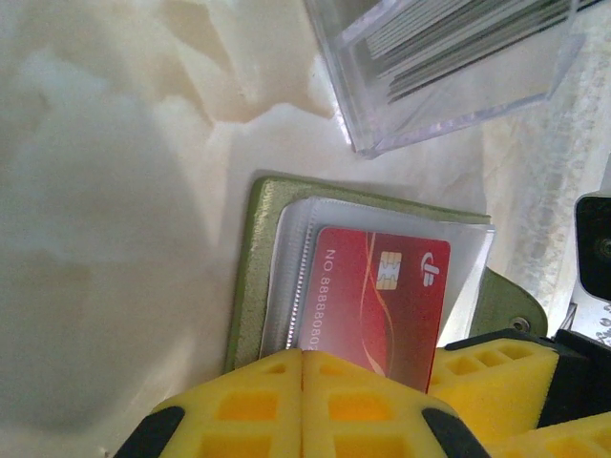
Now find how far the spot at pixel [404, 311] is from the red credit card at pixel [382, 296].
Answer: 0.012 metres
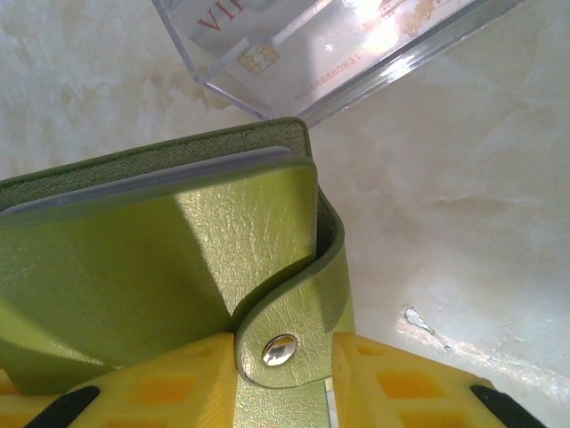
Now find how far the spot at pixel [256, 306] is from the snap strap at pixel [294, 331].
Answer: 0.013 metres
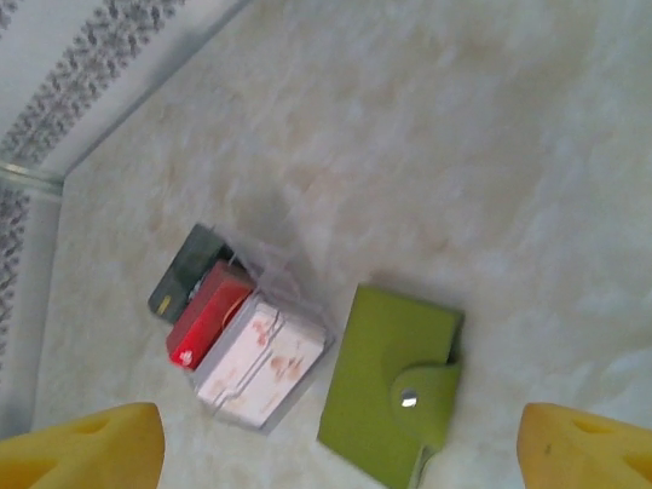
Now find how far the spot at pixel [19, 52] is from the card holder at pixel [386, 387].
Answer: 0.643 metres
